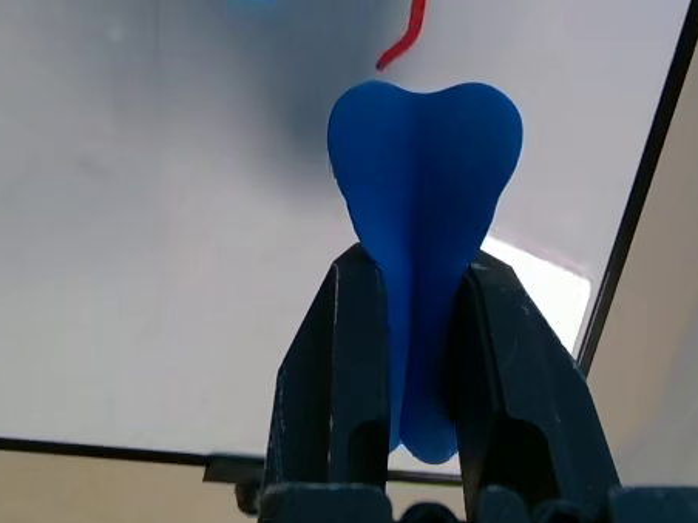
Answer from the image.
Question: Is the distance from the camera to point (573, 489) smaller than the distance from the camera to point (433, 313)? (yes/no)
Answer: yes

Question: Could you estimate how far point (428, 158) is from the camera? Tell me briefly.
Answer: Estimated at 10.7cm.

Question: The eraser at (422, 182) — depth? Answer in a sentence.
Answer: I'd say 10.7cm.

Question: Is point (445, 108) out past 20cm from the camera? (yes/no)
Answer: no

